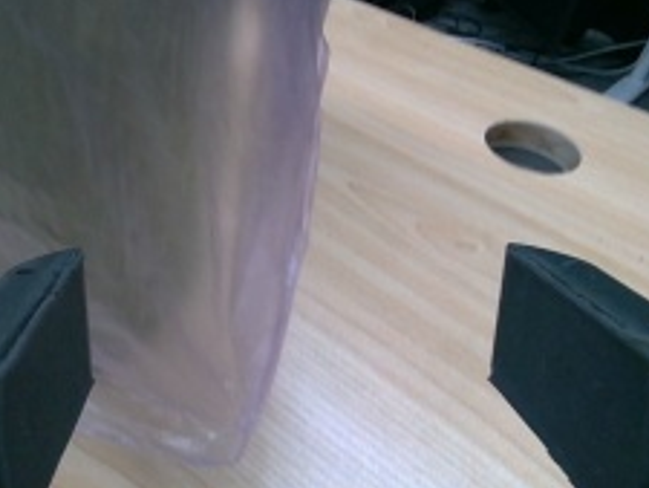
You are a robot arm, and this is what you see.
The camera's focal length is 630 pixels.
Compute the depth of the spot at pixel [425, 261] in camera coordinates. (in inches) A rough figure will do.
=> 11 inches
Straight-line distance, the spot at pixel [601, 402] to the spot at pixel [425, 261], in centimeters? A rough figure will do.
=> 19 centimeters
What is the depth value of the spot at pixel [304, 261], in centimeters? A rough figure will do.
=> 26 centimeters
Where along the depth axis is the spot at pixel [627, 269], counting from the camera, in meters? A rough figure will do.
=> 0.29 meters
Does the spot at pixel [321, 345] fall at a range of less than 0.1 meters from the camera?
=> no
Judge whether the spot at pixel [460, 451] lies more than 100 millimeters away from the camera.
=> yes
